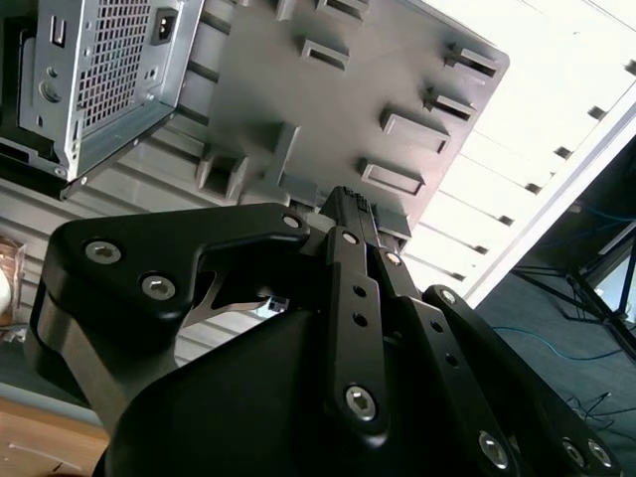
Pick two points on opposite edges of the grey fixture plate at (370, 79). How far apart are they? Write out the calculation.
Actual span ≈ 21.8 cm
Edges: (220, 66), (471, 128)
Span in the image = √((471 − 220)² + (128 − 66)²) = 259 px
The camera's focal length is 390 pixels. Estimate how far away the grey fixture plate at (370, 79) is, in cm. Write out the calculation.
Distance from the camera = focal length × actual span / span in the image = 390 × 21.8 / 259 = 32.8 cm
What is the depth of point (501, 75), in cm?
31.4
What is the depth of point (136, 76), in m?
0.268
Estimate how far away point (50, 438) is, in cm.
82.2
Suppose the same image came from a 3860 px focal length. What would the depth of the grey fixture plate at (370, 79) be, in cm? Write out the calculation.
Distance from the camera = focal length × actual span / span in the image = 3860 × 21.8 / 259 = 324.9 cm
